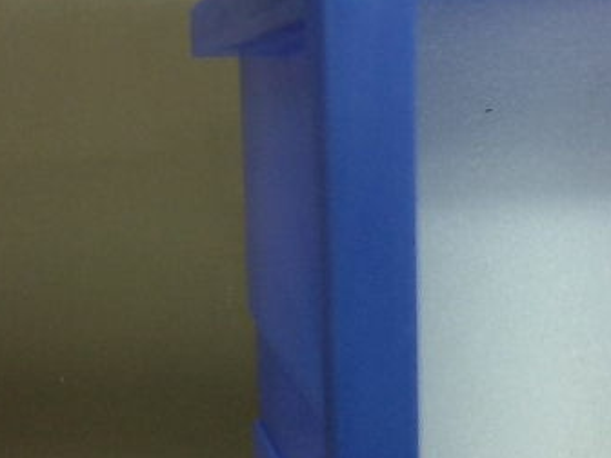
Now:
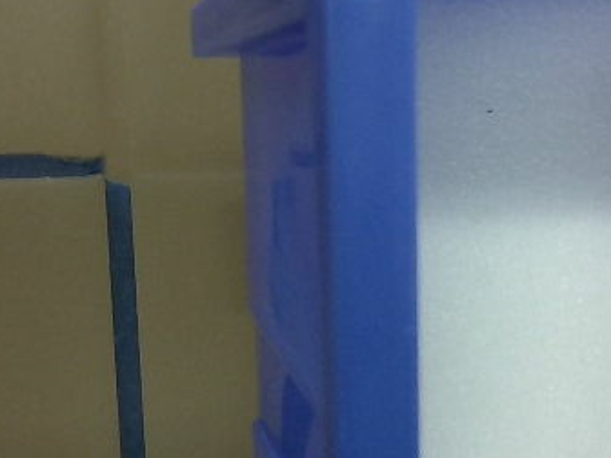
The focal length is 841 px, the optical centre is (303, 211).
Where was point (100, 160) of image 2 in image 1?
out of view
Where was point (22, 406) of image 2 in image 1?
out of view
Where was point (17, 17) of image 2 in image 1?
out of view
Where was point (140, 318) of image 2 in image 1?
out of view
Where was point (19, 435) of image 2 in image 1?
out of view
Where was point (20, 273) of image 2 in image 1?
out of view
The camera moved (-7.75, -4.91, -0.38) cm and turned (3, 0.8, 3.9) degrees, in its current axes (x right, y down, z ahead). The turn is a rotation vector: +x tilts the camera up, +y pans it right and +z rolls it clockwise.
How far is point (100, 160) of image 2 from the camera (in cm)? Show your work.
Match in image 1: out of view, so can't triangulate
Depth ≈ 34.0 cm
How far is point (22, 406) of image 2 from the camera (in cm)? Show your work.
Match in image 1: out of view, so can't triangulate
Depth ≈ 34.7 cm
